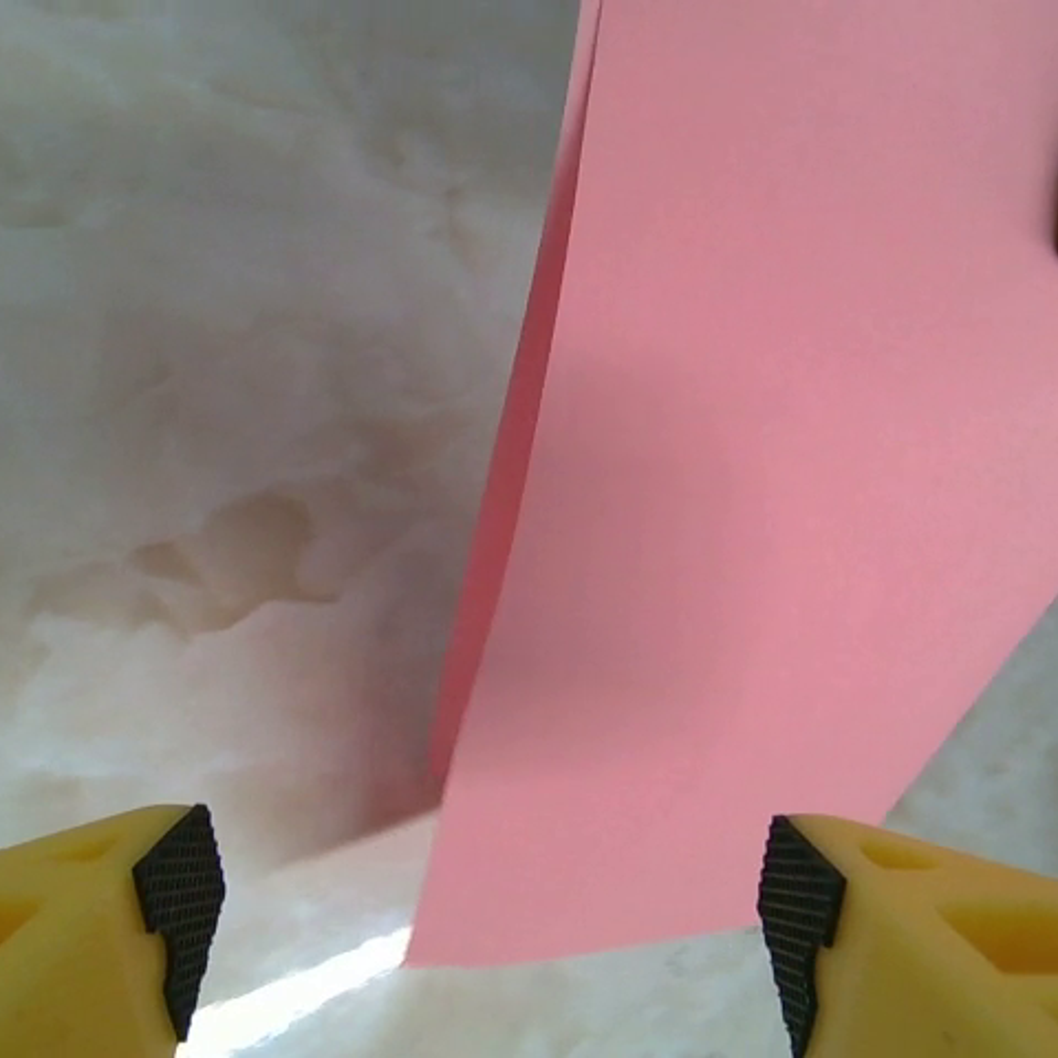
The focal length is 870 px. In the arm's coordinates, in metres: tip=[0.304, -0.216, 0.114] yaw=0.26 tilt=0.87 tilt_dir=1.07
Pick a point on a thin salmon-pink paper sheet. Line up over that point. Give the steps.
Thin salmon-pink paper sheet: at (847, 424)
Spot straight below the gripper: (167, 759)
Gap right in the picture: about 0.053 m
Gap up in the picture: about 0.054 m
Picture right, in the arm's axes = (cos(yaw), sin(yaw)) = (cos(0.26), sin(0.26)) = (0.966, 0.257)
Picture up, in the arm's axes = (-sin(yaw), cos(yaw)) = (-0.257, 0.966)
Move = gap right * picture right + gap up * picture up = 0.053 * (0.966, 0.257) + 0.054 * (-0.257, 0.966) = (0.037, 0.066) m
New position = tip + move = (0.304, -0.216) + (0.037, 0.066) = (0.341, -0.150) m
Length of the move = sqrt(0.037^2 + 0.066^2) = 0.076 m
Already lined up (within 0.02 m)? 0.076 >= 0.02, so no
